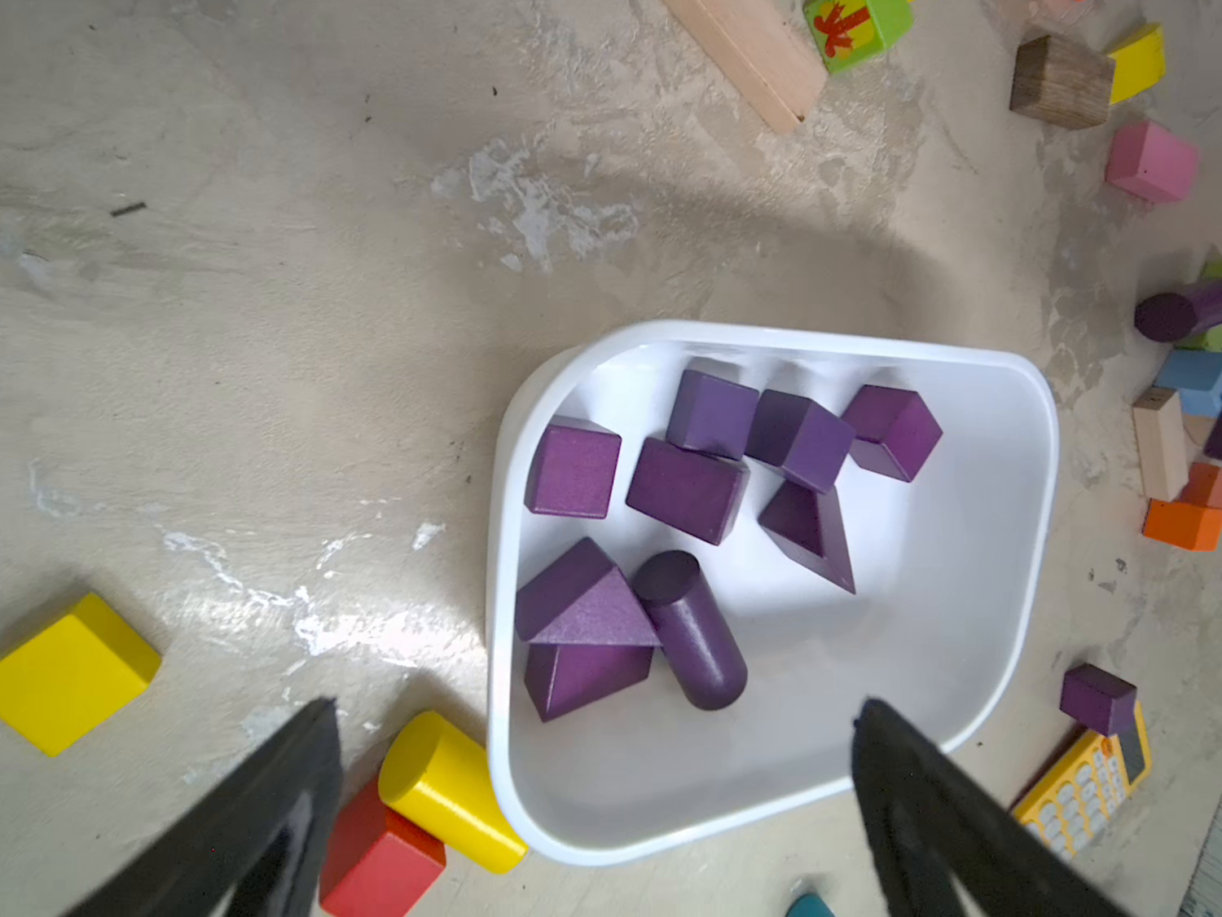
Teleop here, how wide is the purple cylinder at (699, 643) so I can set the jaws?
about 3 centimeters
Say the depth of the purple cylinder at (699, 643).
about 22 centimeters
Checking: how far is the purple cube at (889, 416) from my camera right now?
about 25 centimeters
